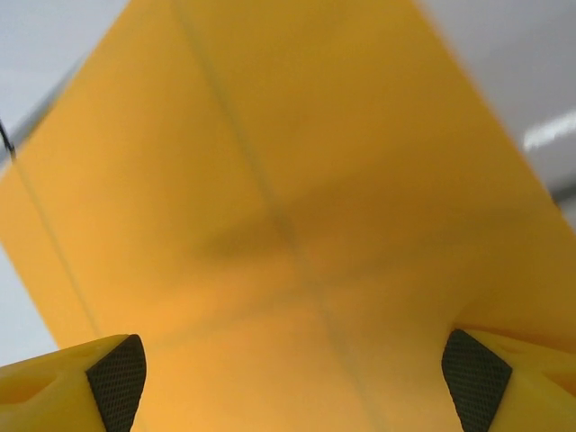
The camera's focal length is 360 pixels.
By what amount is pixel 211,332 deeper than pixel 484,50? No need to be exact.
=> 0.05 meters
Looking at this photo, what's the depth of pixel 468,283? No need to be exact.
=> 0.09 meters
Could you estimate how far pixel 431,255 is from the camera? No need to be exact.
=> 0.09 meters
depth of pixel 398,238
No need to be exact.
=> 0.09 meters
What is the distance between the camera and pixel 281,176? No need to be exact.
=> 0.10 meters
